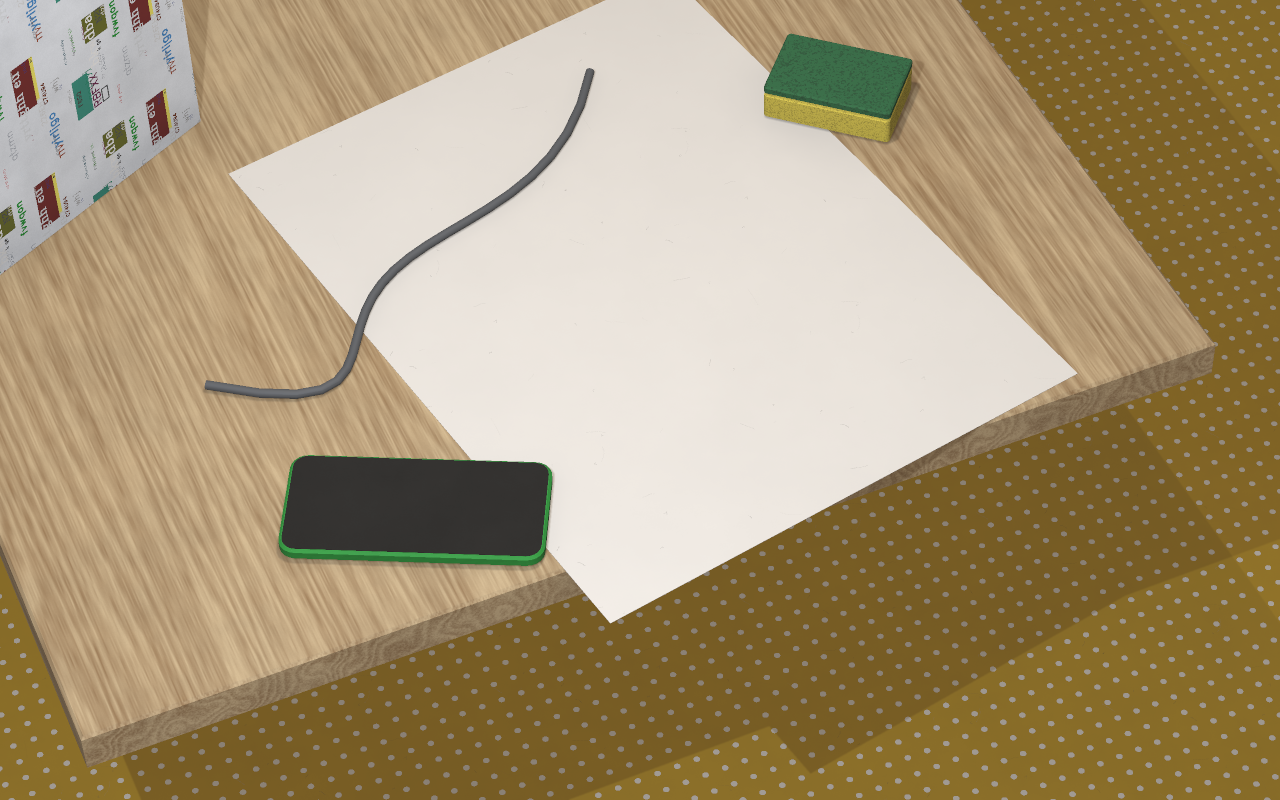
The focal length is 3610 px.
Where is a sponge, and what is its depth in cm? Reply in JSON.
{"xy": [838, 87], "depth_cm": 235.3}
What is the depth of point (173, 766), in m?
2.858
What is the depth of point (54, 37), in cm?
222.1
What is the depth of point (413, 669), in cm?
291.8
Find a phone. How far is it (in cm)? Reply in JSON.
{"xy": [416, 510], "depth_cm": 214.4}
